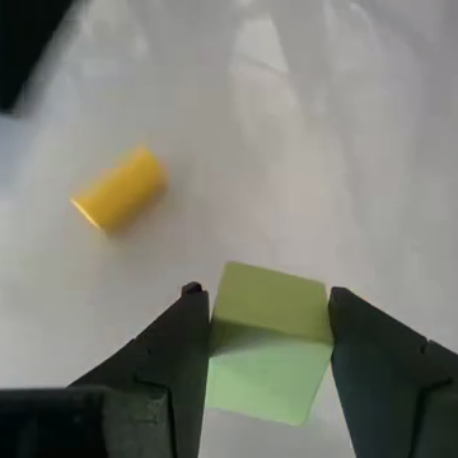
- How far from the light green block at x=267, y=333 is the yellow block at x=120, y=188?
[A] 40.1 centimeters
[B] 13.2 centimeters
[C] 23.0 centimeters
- [C]
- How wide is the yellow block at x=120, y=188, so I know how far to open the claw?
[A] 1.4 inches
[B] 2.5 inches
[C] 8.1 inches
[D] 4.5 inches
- [A]
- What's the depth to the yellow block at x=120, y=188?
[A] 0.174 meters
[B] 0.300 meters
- [B]
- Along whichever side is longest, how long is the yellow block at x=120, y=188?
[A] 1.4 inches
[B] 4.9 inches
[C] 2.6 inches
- [C]
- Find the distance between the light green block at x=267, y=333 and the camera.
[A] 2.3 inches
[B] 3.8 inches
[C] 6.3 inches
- [B]
